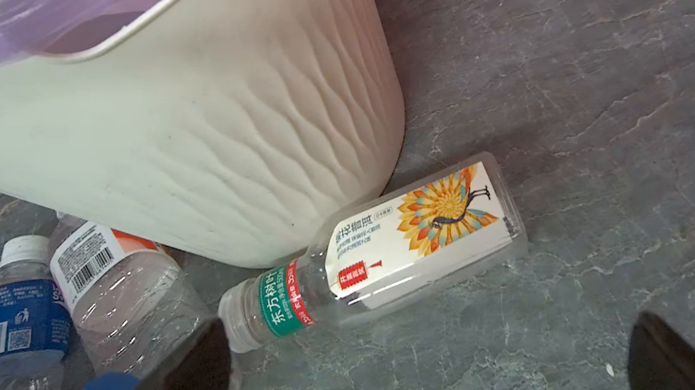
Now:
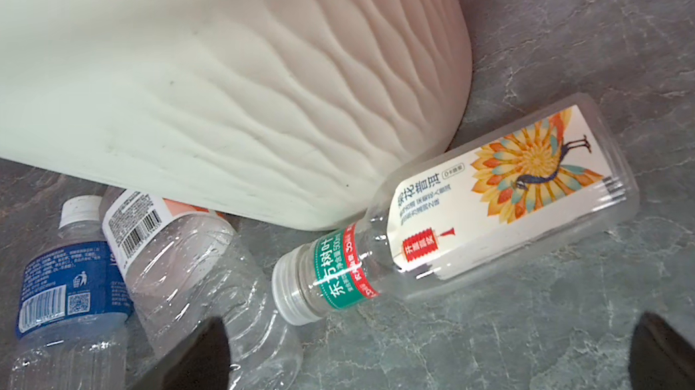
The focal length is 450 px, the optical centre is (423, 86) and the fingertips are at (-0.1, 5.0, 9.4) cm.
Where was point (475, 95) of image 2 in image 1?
[406, 149]
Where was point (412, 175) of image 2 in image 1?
[348, 217]
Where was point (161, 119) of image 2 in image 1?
[155, 164]
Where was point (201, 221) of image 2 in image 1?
[150, 258]
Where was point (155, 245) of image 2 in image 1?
[106, 280]
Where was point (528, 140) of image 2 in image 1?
[443, 189]
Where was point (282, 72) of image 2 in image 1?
[251, 130]
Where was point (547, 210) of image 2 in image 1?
[456, 245]
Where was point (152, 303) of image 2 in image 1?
[97, 337]
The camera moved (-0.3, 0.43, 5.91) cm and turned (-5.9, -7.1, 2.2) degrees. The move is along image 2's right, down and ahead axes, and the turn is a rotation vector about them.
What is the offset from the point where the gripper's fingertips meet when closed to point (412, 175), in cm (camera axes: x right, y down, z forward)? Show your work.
Same point in image 1: (348, 217)
Lens distortion: small
Without the rotation = (348, 217) rotated by (5.9, 7.1, -2.2) degrees = (410, 168)
Shift in y = 168 - 175 = -7 px, too small to triangulate
Depth by eye ~ 24.6 cm
Right of the camera ~ -0.6 cm
Down from the camera ~ 4.6 cm
From the fingertips = (right, down, depth) - fingertips = (-0.6, 4.6, 24.6) - (-0.1, 5.0, 9.4) = (-0.5, -0.4, 15.2) cm
Is that point where the fingertips would close? no
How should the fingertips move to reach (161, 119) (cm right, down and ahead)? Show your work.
Same point in image 1: (155, 164)
Lens distortion: small
Without the rotation = (155, 164) rotated by (5.9, 7.1, -2.2) degrees = (231, 122)
Shift in x = 231 - 161 = 70 px
Pixels from centre = 231 - 423 = -192 px
Depth = (focal length * move right - pixels from centre * move ahead) / shift = (450 * (-0.3) - (-192) * 5.91) / 70 = (-135 - (-1134.72)) / 70 = 999.72 / 70 = 14.3 cm
Right of the camera = (x - centre x) * depth / focal length = (161 - 423) * 14.3 / 450 = -8.3 cm
Down from the camera = (y - centre y) * depth / focal length = (119 - 86) * 14.3 / 450 = 1.0 cm
From the fingertips = (right, down, depth) - fingertips = (-8.3, 1.0, 14.3) - (-0.1, 5.0, 9.4) = (-8.2, -4.0, 4.9) cm
Is that point where the fingertips would close? no
